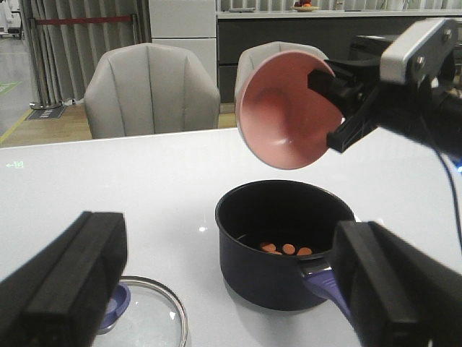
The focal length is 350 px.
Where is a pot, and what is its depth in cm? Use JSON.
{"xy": [276, 212], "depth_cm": 52.7}
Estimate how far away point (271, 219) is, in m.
0.533
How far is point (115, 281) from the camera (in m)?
0.097
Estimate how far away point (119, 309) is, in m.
0.345
